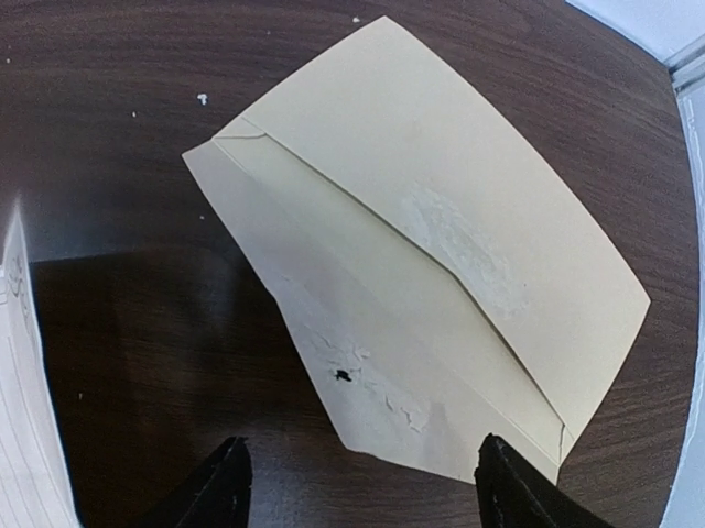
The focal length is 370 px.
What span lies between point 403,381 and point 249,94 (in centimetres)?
13.7

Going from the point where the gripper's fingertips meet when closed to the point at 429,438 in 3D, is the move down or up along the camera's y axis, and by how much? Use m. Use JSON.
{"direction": "down", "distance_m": 0.019}

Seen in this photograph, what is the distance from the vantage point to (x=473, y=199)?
159 mm

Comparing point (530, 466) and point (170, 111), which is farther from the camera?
point (170, 111)

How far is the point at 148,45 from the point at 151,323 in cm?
13.2

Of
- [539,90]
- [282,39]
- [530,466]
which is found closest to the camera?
[530,466]

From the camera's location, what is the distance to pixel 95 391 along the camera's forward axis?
0.388 feet

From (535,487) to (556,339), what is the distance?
0.112 m

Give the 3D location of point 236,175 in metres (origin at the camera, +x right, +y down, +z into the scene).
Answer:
(-0.048, -0.034, 0.140)

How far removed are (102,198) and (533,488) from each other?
0.174m

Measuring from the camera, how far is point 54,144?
126 millimetres

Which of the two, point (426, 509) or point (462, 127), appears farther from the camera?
point (462, 127)

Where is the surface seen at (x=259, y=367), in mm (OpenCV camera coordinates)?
(-37, 40, 133)

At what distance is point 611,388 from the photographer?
6.42 inches

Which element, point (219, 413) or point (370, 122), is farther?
point (370, 122)

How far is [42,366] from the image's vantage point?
113 mm

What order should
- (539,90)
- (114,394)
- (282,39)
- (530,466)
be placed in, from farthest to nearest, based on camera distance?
(539,90) > (282,39) > (114,394) > (530,466)

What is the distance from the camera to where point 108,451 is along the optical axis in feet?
0.378

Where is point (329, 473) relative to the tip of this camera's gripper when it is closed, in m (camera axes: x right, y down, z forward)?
(-0.013, 0.030, 0.040)

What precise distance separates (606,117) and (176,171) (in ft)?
0.802

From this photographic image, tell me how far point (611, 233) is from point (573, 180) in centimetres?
3.9

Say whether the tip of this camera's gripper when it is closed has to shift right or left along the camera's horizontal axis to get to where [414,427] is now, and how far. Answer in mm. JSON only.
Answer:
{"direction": "right", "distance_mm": 21}

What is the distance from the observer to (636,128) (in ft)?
0.643

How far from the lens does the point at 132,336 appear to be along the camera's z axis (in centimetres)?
12.5

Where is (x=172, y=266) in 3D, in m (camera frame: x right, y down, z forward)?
(-0.071, 0.002, 0.132)

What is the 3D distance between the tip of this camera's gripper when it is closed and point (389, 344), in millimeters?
56

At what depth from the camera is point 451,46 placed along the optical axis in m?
0.171
